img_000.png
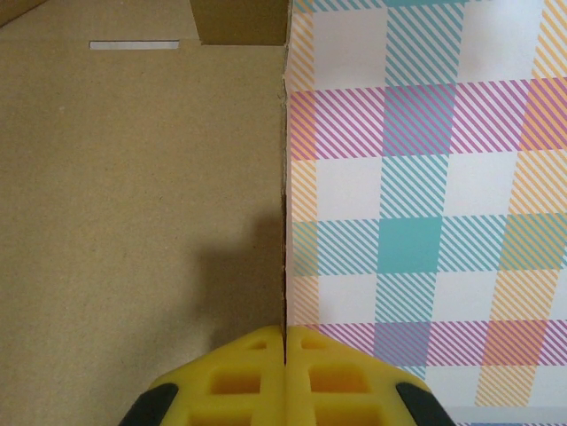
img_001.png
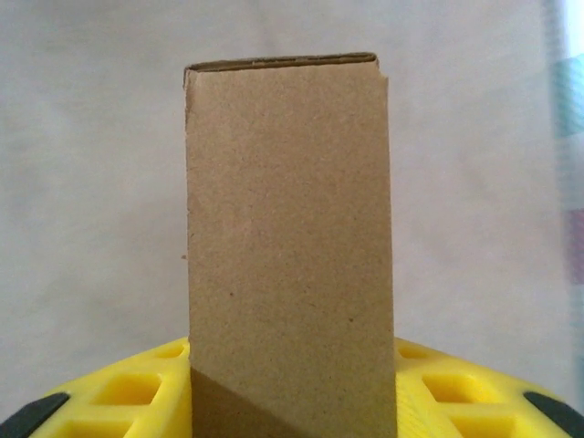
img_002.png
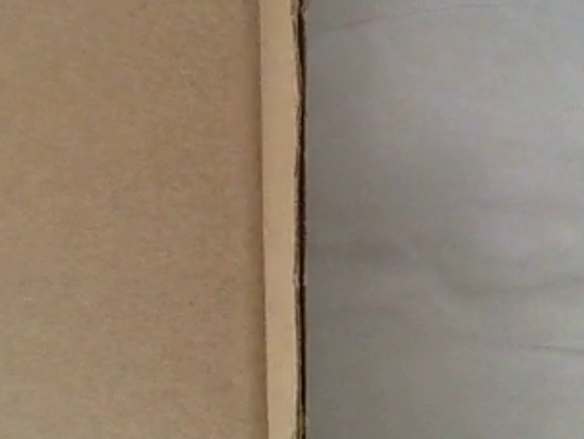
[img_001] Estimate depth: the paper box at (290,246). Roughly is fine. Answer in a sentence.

It's 71 millimeters away.

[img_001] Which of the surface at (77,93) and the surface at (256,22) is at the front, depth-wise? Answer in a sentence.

That's the surface at (77,93).

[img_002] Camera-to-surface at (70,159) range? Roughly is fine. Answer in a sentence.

It's roughly 160 millimeters from the lens.

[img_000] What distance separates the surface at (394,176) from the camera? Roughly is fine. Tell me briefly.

472 millimeters or so.

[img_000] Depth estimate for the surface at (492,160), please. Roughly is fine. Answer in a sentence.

It's about 461 millimeters away.

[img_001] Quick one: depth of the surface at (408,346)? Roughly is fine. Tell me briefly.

Somewhere near 83 millimeters.

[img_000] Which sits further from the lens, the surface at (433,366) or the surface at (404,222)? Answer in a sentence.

The surface at (433,366) is the more distant one.

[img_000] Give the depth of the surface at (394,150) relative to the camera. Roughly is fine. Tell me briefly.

461 millimeters.

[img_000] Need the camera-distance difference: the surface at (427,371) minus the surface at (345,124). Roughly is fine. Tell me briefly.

by 130 millimeters

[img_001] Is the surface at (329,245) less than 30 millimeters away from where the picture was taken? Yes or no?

no

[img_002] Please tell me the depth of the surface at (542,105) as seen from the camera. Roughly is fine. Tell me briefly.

Looks like 145 millimeters.

